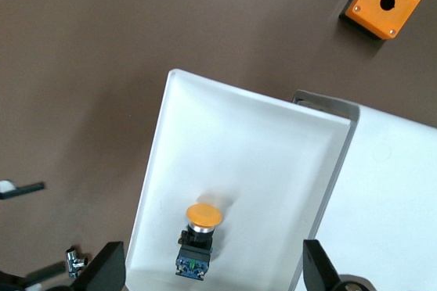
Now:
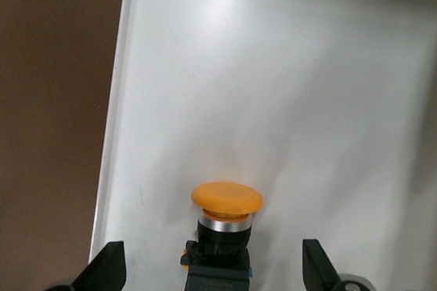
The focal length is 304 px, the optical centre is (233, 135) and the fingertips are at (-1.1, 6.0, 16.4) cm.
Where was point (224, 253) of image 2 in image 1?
[199, 241]
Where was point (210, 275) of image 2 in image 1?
[191, 250]
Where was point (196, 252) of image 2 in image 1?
[186, 237]
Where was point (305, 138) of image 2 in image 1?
[248, 188]
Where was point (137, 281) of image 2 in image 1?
[155, 245]
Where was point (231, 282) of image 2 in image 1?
[201, 254]
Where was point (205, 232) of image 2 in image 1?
[190, 230]
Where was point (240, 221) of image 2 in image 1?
[207, 228]
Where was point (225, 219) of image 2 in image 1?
[200, 226]
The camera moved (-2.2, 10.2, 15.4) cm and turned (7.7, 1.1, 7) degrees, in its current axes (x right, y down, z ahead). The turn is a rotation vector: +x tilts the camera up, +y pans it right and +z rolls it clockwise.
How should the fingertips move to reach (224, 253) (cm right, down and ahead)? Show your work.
Match in image 1: (199, 241)
Lens distortion: small
Corrected for the turn = (199, 241) rotated by (-7.7, -1.1, -7) degrees = (207, 294)
Disparity in y = 294 - 253 = 41 px
Pixels from centre = 294 - 135 = 159 px
Depth = (focal length · move down - pixels from centre · move ahead) / disparity = (304 · 10.2 - 159 · 15.4) / 41 = (3100.8 - 2448.6) / 41 = 652.2 / 41 = 15.9 cm
Right of the camera = (x - centre x) · depth / focal length = (224 - 233) · 15.9 / 304 = -0.5 cm
Down from the camera = (y - centre y) · depth / focal length = (253 - 135) · 15.9 / 304 = 6.2 cm
Offset = (right, down, depth) - fingertips = (-0.5, 6.2, 15.9) - (-1.1, 6.0, 16.4) = (0.6, 0.2, -0.5) cm
If I closed now, would that point be between the fingertips? yes
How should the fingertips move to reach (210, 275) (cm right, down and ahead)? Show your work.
Match in image 1: (191, 250)
Lens distortion: small
Corrected for the turn = (191, 250) rotated by (-7.7, -1.1, -7) degrees = (200, 305)
Disparity in y = 305 - 275 = 30 px
Pixels from centre = 305 - 135 = 170 px
Depth = (focal length · move down - pixels from centre · move ahead) / disparity = (304 · 10.2 - 170 · 15.4) / 30 = (3100.8 - 2618) / 30 = 482.8 / 30 = 16.1 cm
Right of the camera = (x - centre x) · depth / focal length = (210 - 233) · 16.1 / 304 = -1.2 cm
Down from the camera = (y - centre y) · depth / focal length = (275 - 135) · 16.1 / 304 = 7.4 cm
Offset = (right, down, depth) - fingertips = (-1.2, 7.4, 16.1) - (-1.1, 6.0, 16.4) = (-0.1, 1.4, -0.3) cm
If I closed now, would that point be between the fingertips? maybe
